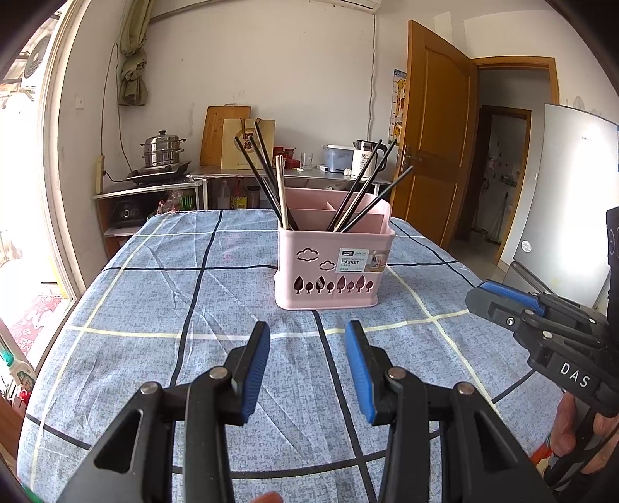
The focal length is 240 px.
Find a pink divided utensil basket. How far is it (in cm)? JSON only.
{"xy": [325, 269], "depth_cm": 29.6}
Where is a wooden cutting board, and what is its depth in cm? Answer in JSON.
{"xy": [216, 114], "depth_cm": 129.9}
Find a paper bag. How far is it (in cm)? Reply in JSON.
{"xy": [233, 159], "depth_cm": 127.4}
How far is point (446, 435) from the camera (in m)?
0.055
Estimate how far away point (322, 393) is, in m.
0.207
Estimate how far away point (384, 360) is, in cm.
8.9
